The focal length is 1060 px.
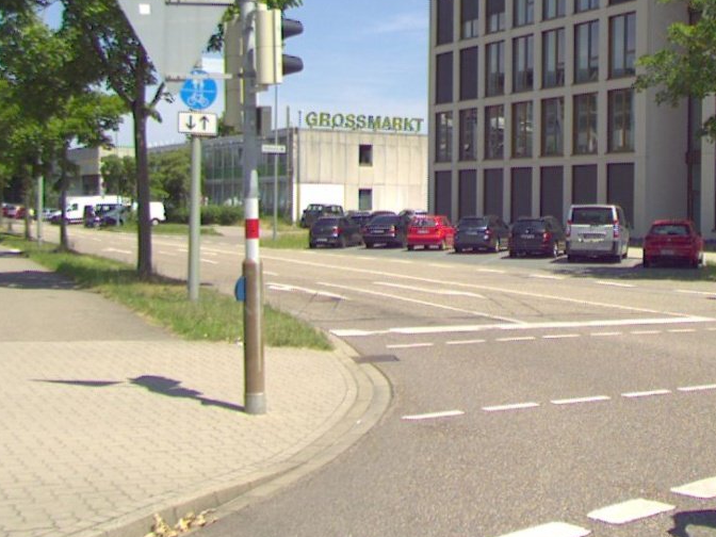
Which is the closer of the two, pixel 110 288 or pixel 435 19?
pixel 110 288

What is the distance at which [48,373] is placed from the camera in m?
9.68

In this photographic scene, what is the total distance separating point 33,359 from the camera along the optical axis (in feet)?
34.0

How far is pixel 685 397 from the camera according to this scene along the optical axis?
342 inches

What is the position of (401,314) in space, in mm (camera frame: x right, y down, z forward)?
(656, 658, 15629)

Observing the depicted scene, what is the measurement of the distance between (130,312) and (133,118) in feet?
19.0

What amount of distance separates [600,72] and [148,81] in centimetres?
3623

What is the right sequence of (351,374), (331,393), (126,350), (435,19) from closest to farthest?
(331,393) < (351,374) < (126,350) < (435,19)

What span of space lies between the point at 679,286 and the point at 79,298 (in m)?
14.0

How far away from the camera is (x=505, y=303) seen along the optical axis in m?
18.1

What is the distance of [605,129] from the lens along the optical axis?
5109 cm

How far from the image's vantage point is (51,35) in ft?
58.9

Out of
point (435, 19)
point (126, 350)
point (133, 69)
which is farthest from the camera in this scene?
point (435, 19)

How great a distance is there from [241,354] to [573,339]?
4221 mm

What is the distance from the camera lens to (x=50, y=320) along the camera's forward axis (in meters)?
13.5

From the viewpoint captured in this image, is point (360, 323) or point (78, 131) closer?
point (360, 323)

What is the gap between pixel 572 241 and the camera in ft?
114

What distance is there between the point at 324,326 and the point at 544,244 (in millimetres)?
24282

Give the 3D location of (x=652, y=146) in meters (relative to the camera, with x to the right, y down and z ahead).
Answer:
(13.86, -5.51, 48.64)

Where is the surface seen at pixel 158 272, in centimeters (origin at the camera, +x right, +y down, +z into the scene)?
(-424, 6, 2309)

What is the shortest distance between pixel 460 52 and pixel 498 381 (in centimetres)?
5492

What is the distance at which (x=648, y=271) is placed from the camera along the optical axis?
29513mm

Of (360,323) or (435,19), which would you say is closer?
(360,323)
